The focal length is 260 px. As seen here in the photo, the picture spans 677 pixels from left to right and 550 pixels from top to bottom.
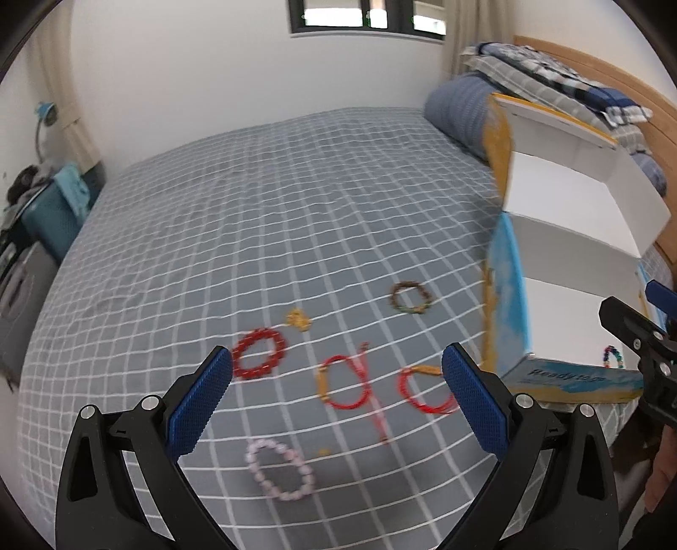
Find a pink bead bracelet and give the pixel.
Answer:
(280, 469)

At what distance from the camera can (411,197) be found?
572mm

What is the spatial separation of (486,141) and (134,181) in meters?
1.136

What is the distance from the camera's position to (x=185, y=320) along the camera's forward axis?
349mm

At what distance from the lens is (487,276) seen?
1.159 feet

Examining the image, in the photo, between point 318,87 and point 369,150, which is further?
point 318,87

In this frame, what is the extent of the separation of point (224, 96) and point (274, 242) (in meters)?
0.799

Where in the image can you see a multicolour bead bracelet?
(613, 356)

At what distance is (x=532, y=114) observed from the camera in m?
0.316

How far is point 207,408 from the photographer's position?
7.9 cm

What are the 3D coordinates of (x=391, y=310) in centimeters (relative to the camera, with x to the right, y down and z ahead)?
(7.4, 4.4, 34.7)

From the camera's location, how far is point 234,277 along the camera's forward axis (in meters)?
0.413

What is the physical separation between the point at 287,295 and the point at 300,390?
148 mm

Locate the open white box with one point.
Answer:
[562, 291]

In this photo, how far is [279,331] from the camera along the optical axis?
1.104 feet

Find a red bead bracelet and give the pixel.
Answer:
(258,354)

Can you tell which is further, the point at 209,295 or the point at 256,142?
the point at 256,142

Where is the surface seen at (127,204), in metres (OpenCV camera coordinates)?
(-0.741, -0.262, 0.674)

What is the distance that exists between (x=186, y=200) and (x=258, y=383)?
0.604 meters

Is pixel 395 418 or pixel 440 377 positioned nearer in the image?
pixel 395 418

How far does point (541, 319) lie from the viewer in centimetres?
31.1

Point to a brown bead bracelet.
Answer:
[410,299]

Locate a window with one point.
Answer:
(367, 19)
